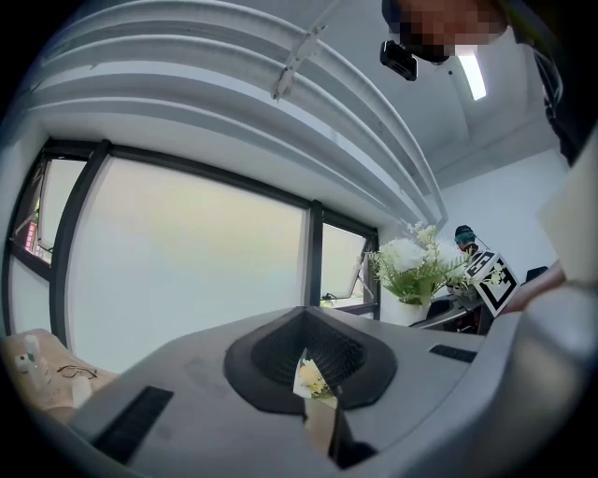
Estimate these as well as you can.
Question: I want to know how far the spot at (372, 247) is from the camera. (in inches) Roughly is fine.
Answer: Approximately 59 inches

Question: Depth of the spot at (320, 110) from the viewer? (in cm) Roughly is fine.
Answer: Approximately 58 centimetres

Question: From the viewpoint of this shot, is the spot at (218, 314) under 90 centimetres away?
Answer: Yep

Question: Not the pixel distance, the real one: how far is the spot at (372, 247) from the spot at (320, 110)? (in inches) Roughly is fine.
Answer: Approximately 55 inches

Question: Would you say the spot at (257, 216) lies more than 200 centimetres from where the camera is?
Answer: Nope

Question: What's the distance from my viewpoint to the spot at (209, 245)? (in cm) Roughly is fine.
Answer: Approximately 71 centimetres

